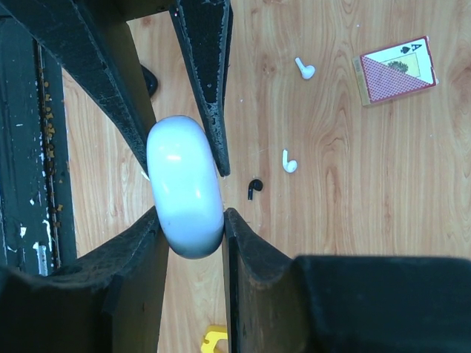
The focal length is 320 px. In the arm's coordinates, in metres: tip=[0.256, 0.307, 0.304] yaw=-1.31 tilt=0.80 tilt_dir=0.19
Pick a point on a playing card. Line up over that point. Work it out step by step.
Playing card: at (395, 67)
Spot straight below the gripper: (195, 211)
Error right in the picture ~ 0.266 m
Error up in the picture ~ 0.131 m
Picture right, in the arm's axes = (cos(yaw), sin(yaw)) = (cos(-1.31), sin(-1.31)) = (0.258, -0.966)
Picture up, in the arm's axes = (-sin(yaw), cos(yaw)) = (0.966, 0.258)
Move = error right * picture right + error up * picture up = 0.266 * (0.258, -0.966) + 0.131 * (0.966, 0.258) = (0.195, -0.223) m
New position = tip + move = (0.256, 0.307) + (0.195, -0.223) = (0.451, 0.084) m
Length of the move = sqrt(0.195**2 + (-0.223)**2) = 0.296 m
Lined up to begin with (within 0.02 m)? 0.296 >= 0.02, so no
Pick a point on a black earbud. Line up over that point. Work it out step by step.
Black earbud: at (256, 185)
Spot straight below the gripper: (195, 211)
Error right in the picture ~ 0.088 m
Error up in the picture ~ -0.023 m (measured parallel to the ground, though from here the point appears above the landing spot)
Picture right, in the arm's axes = (cos(yaw), sin(yaw)) = (cos(-1.31), sin(-1.31)) = (0.258, -0.966)
Picture up, in the arm's axes = (-sin(yaw), cos(yaw)) = (0.966, 0.258)
Move = error right * picture right + error up * picture up = 0.088 * (0.258, -0.966) + (-0.023) * (0.966, 0.258) = (0.000, -0.091) m
New position = tip + move = (0.256, 0.307) + (0.000, -0.091) = (0.256, 0.216) m
Length of the move = sqrt(0.000**2 + (-0.091)**2) = 0.091 m
Lined up to begin with (within 0.02 m)? 0.091 >= 0.02, so no
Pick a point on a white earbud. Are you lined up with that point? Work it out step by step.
White earbud: at (308, 70)
Spot straight below the gripper: (195, 211)
Error right in the picture ~ 0.157 m
Error up in the picture ~ 0.129 m
Picture right, in the arm's axes = (cos(yaw), sin(yaw)) = (cos(-1.31), sin(-1.31)) = (0.258, -0.966)
Picture up, in the arm's axes = (-sin(yaw), cos(yaw)) = (0.966, 0.258)
Move = error right * picture right + error up * picture up = 0.157 * (0.258, -0.966) + 0.129 * (0.966, 0.258) = (0.165, -0.118) m
New position = tip + move = (0.256, 0.307) + (0.165, -0.118) = (0.421, 0.189) m
Length of the move = sqrt(0.165**2 + (-0.118)**2) = 0.203 m
Lined up (within 0.02 m)? 0.203 >= 0.02, so no
